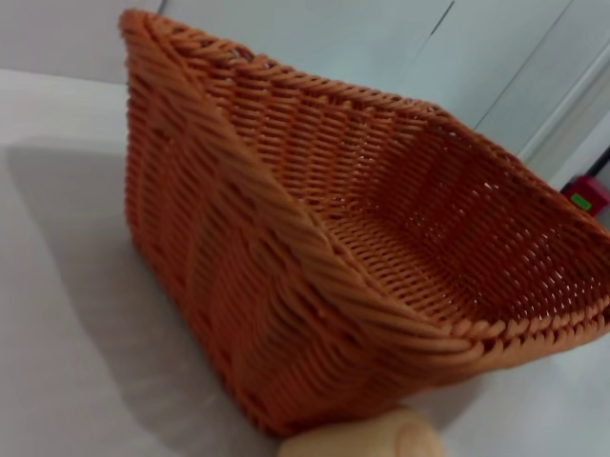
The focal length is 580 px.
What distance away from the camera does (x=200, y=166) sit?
212 mm

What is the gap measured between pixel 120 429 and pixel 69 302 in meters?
0.063

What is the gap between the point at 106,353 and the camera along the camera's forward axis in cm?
23.1

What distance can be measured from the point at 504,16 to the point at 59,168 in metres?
0.624

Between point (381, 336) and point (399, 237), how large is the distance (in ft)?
0.949

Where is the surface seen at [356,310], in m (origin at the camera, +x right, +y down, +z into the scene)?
(0.016, 0.022, 0.161)

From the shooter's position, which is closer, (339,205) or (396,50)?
(339,205)

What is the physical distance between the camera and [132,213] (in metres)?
0.275

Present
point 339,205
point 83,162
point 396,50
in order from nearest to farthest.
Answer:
point 83,162 < point 339,205 < point 396,50

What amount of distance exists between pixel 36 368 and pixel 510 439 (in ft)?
0.822

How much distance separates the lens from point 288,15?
1.593 ft

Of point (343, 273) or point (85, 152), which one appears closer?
point (343, 273)

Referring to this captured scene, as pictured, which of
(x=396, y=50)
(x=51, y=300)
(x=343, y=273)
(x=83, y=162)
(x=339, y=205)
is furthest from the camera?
(x=396, y=50)

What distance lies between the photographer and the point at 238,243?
0.669 feet

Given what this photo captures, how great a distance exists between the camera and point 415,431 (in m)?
0.232

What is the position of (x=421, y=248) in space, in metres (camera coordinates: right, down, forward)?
(0.093, 0.013, 0.440)

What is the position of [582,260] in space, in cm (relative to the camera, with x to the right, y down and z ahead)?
(18.4, 1.9, 37.9)

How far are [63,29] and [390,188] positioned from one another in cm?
25.0

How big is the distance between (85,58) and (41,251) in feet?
0.602

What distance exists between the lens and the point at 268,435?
23.6cm

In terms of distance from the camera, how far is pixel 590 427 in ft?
1.261

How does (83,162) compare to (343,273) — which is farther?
(83,162)

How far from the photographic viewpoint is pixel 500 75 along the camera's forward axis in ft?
2.835
